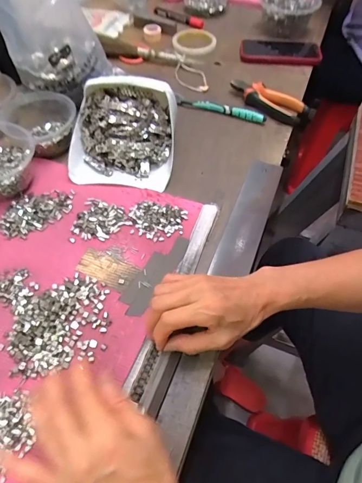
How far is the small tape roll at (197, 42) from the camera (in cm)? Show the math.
Edges: (171, 41), (216, 41)
Actual size across the view ≈ 10.2 cm
Size in pixels = 216 − 171 = 45 px
Focal length ≈ 350 px
Depth = focal length × actual size / size in pixels = 350 × 10.2 / 45 = 79.3 cm
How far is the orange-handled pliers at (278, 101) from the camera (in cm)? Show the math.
Edges: (230, 83), (312, 119)
Actual size across the view ≈ 16.3 cm
Size in pixels = √((312 − 230)² + (119 − 83)²) = 90 px
Depth = focal length × actual size / size in pixels = 350 × 16.3 / 90 = 63.4 cm
